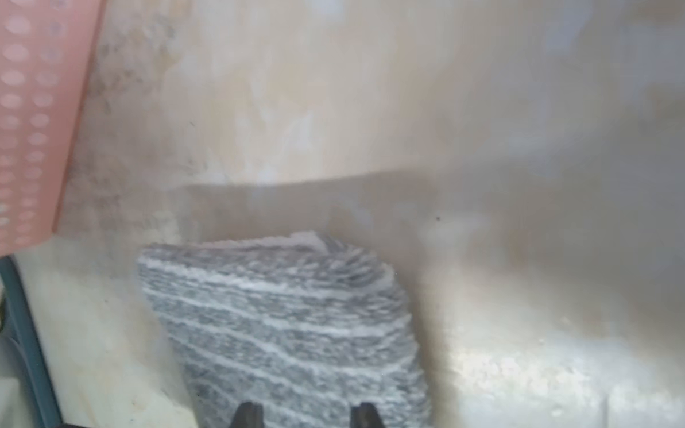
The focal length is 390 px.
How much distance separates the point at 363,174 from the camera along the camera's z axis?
128 mm

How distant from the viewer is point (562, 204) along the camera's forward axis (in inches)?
3.90

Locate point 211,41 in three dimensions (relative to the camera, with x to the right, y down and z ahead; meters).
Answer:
(-0.053, -0.066, 0.149)

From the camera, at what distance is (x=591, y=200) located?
9.5 centimetres

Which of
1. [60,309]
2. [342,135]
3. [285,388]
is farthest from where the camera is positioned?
[60,309]

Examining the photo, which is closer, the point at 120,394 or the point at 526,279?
the point at 526,279

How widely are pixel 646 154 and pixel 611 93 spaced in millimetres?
14

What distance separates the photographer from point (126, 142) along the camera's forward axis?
0.206m

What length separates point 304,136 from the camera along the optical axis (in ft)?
0.449

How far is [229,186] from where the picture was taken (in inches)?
6.57

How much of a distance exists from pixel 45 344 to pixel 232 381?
1.121 ft

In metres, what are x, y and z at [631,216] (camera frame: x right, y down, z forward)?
(0.066, 0.000, 0.092)

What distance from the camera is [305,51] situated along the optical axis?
0.127 meters

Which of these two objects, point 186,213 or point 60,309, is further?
point 60,309

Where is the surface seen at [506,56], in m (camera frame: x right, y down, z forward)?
(0.040, -0.037, 0.096)

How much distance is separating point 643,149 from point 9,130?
0.274 metres

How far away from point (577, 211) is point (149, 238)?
20.9cm

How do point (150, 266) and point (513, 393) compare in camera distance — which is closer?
point (513, 393)

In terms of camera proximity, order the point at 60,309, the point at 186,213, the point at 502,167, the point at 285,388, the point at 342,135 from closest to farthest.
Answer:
the point at 502,167 → the point at 342,135 → the point at 285,388 → the point at 186,213 → the point at 60,309

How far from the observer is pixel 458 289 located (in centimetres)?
12.1

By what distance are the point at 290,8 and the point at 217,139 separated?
0.063 metres

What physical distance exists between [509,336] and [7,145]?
263 millimetres

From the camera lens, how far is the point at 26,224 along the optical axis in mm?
266
